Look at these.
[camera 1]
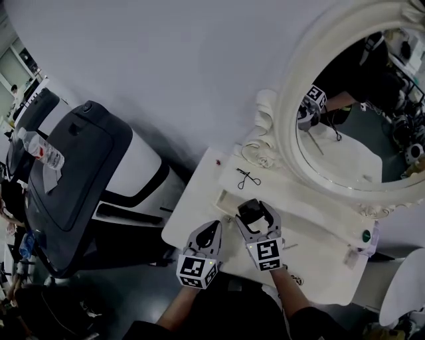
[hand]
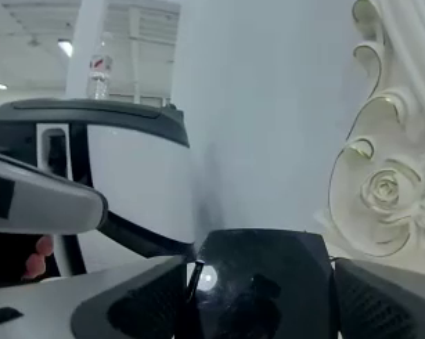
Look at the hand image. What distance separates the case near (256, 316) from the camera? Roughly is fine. About 4 inches
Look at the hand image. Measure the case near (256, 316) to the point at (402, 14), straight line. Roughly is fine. About 11 inches
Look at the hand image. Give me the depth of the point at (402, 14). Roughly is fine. About 5 inches
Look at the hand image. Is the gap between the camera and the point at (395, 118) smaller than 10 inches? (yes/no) Yes
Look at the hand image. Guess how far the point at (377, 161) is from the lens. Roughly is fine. About 7 inches
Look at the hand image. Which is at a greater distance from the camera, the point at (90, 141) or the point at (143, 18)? The point at (143, 18)
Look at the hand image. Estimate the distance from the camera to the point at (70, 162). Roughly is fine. About 17 inches
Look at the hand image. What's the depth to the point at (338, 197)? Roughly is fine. About 9 inches
